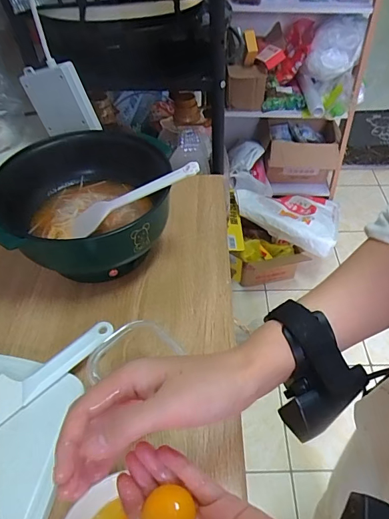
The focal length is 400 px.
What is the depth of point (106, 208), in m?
0.508
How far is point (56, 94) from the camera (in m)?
0.672
